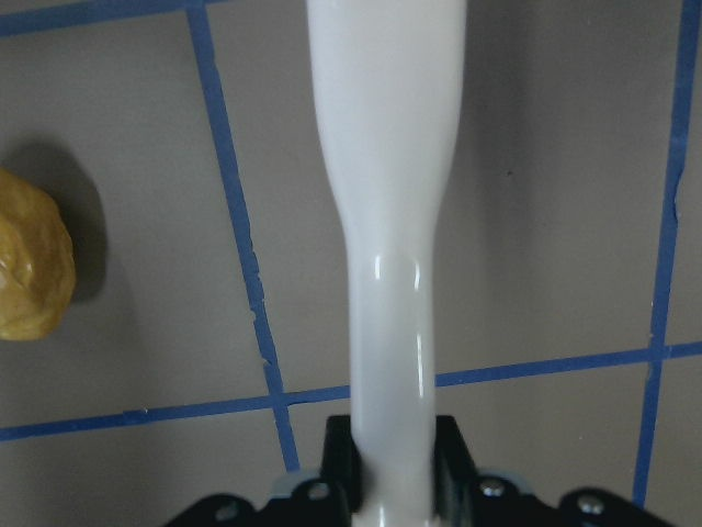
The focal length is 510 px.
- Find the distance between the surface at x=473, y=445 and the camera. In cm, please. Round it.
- 35 cm
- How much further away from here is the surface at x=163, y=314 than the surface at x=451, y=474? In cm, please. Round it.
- 18 cm
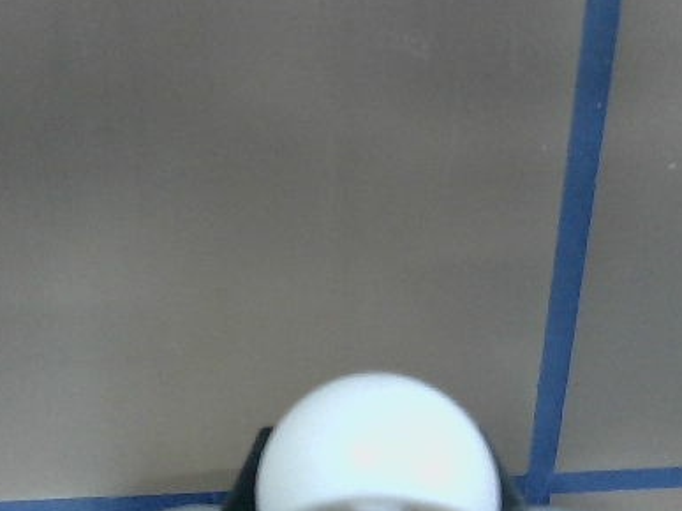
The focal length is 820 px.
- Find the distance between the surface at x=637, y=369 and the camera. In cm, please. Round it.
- 28 cm
